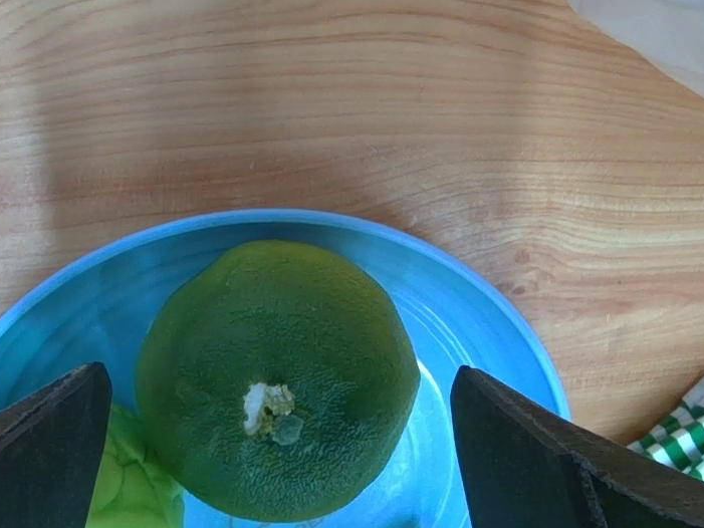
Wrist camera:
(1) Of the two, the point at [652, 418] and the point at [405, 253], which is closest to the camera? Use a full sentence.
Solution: Of the point at [652, 418] and the point at [405, 253], the camera is closer to the point at [405, 253].
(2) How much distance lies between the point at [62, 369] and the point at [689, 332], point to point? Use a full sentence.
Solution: Taking depth into account, the point at [62, 369] and the point at [689, 332] are 21.2 cm apart.
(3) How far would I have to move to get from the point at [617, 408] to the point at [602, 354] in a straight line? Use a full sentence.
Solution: The estimated distance from the point at [602, 354] to the point at [617, 408] is 2.4 cm.
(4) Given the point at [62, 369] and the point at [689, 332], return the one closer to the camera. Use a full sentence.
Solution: The nearer to the camera, of the point at [62, 369] and the point at [689, 332], is the point at [62, 369].
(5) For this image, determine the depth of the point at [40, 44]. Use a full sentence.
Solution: The estimated depth of the point at [40, 44] from the camera is 16.8 cm.
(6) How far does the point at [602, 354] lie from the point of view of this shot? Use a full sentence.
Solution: From the viewpoint of this photo, the point at [602, 354] is 23.5 cm away.
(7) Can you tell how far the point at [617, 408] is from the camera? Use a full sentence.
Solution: The camera sees the point at [617, 408] at a depth of 24.3 cm.
